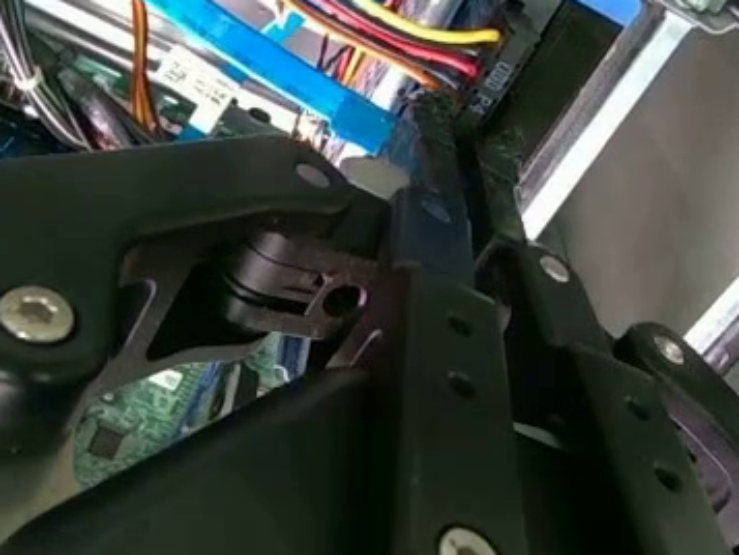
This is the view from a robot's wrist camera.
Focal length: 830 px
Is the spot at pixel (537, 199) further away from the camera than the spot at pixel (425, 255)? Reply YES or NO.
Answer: YES
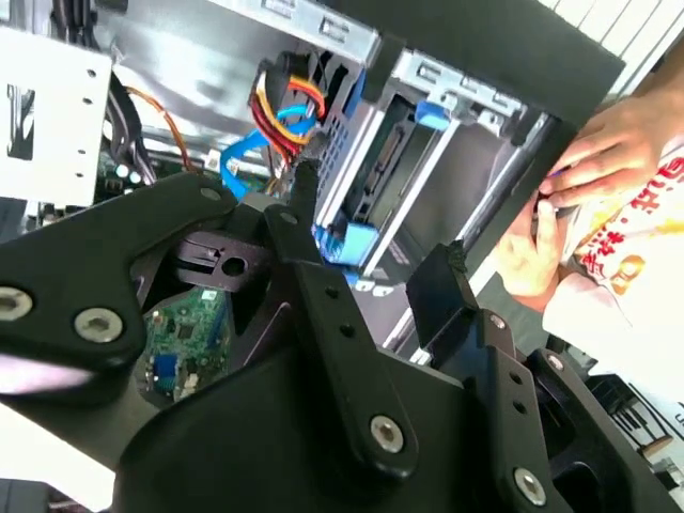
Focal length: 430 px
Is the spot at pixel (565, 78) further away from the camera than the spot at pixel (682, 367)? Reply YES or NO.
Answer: NO
